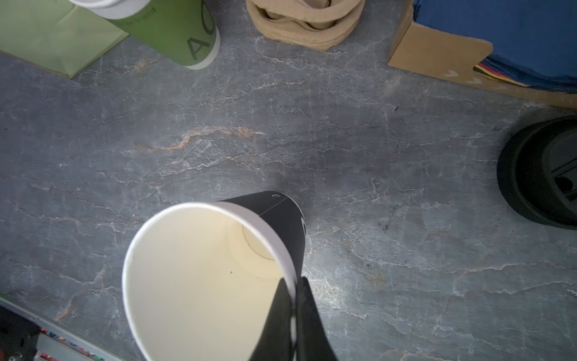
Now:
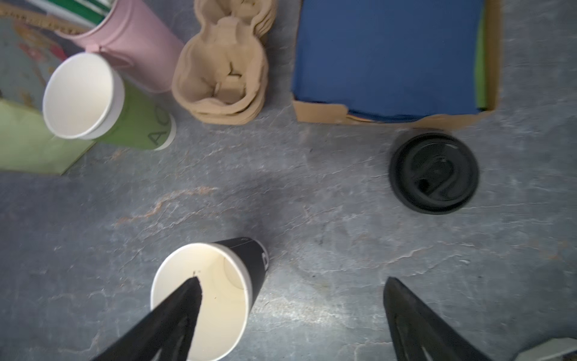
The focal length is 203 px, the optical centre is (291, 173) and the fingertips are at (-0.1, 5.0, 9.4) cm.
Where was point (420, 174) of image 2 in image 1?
[564, 169]
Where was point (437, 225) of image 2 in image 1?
[548, 240]
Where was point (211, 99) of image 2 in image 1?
out of view
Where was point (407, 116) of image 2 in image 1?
[574, 82]
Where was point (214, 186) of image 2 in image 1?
[259, 129]
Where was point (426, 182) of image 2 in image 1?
[569, 182]
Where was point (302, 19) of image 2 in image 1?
out of view
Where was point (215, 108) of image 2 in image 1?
[297, 10]
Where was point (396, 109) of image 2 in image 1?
[563, 67]
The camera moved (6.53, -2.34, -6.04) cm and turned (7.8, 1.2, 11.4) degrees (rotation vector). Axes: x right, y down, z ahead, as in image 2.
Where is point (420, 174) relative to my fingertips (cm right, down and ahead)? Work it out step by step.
Same point in image 1: (564, 169)
Lens distortion: small
With the camera's turn undone = (564, 169) rotated by (-7.8, -1.2, -11.4) degrees = (546, 145)
Parallax in x = 546 - 420 = 126 px
Pixels from centre = 546 - 291 = 255 px
Depth = (focal length * move right - pixels from centre * move ahead) / parallax = (203 * 6.53 - 255 * (-6.04)) / 126 = (1325.59 - (-1540.2)) / 126 = 2865.79 / 126 = 22.7 cm
Right of the camera = (x - centre x) * depth / focal length = (420 - 291) * 22.7 / 203 = 14.4 cm
Down from the camera = (y - centre y) * depth / focal length = (174 - 173) * 22.7 / 203 = 0.1 cm
Offset = (right, down, depth) - fingertips = (14.4, 0.1, 22.7) - (-0.1, 5.0, 9.4) = (14.5, -4.9, 13.3) cm
Would the fingertips close on that exact spot? no
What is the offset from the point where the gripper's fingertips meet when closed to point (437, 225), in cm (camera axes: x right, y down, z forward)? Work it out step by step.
Same point in image 1: (548, 240)
Lens distortion: small
With the camera's turn undone = (548, 240) rotated by (-7.8, -1.2, -11.4) degrees = (557, 216)
Parallax in x = 557 - 437 = 120 px
Pixels from centre = 557 - 291 = 266 px
Depth = (focal length * move right - pixels from centre * move ahead) / parallax = (203 * 6.53 - 266 * (-6.04)) / 120 = (1325.59 - (-1606.64)) / 120 = 2932.23 / 120 = 24.4 cm
Right of the camera: about 17.5 cm
Down from the camera: about 5.9 cm
Offset = (right, down, depth) - fingertips = (17.5, 5.9, 24.4) - (-0.1, 5.0, 9.4) = (17.6, 0.9, 15.0) cm
Would the fingertips close on that exact spot? no
